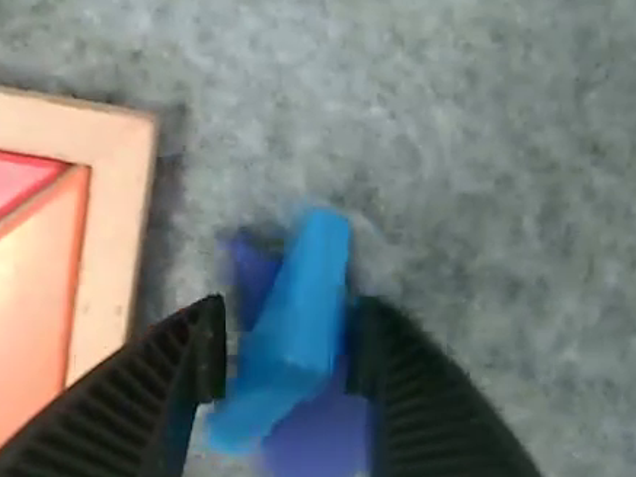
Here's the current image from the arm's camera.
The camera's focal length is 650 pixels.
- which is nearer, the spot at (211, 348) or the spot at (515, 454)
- the spot at (515, 454)
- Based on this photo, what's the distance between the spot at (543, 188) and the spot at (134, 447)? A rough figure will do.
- 9 centimetres
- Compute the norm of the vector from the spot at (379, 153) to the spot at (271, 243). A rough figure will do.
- 3 centimetres
